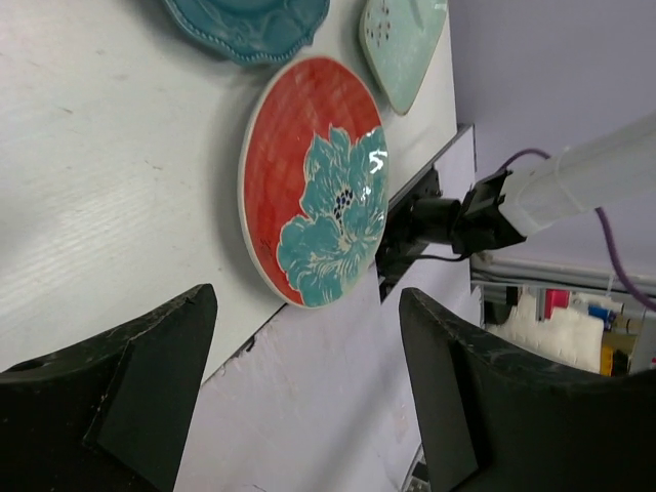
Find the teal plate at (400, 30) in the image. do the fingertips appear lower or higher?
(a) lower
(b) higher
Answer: a
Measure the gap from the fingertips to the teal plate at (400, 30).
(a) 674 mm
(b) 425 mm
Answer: b
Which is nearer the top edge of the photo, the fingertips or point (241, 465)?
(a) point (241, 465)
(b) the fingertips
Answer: b
